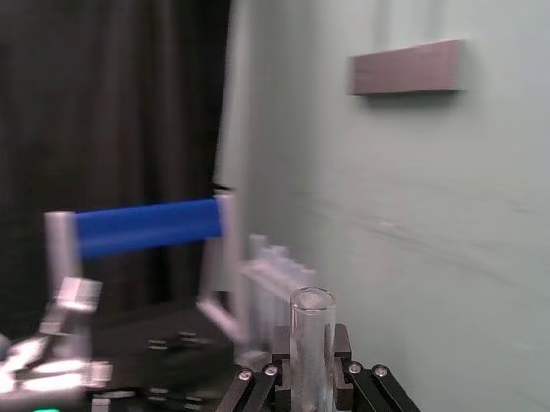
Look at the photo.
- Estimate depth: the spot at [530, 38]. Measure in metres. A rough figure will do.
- 0.56 metres.
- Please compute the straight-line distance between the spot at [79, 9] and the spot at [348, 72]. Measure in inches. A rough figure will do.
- 30 inches.
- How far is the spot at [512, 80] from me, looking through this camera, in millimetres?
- 587 millimetres.
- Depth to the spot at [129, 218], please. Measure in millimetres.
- 677 millimetres.
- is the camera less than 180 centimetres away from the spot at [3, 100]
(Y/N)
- Y.
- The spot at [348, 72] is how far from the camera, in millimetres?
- 827 millimetres.
